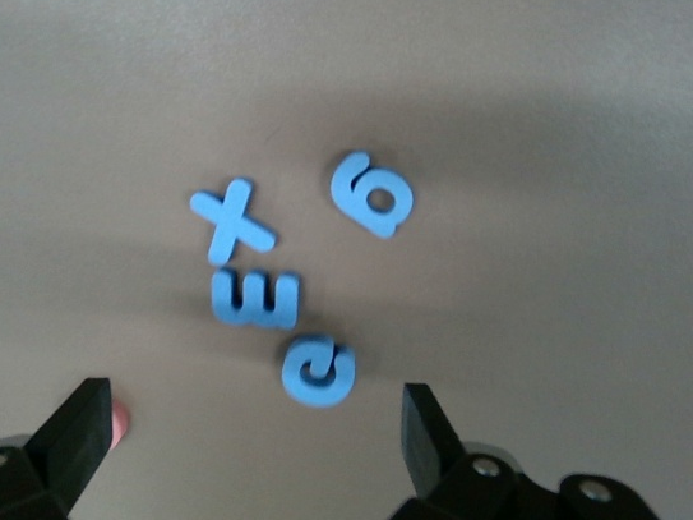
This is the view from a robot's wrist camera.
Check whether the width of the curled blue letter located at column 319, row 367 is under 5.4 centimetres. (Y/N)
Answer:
Y
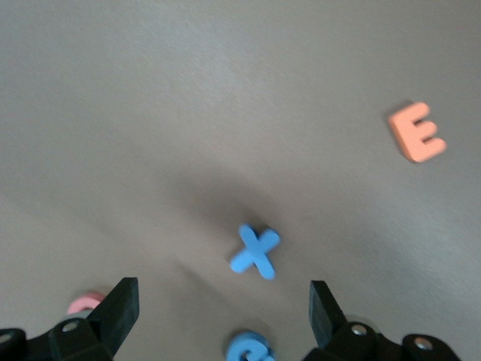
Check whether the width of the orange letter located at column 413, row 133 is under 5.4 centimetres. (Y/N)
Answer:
Y
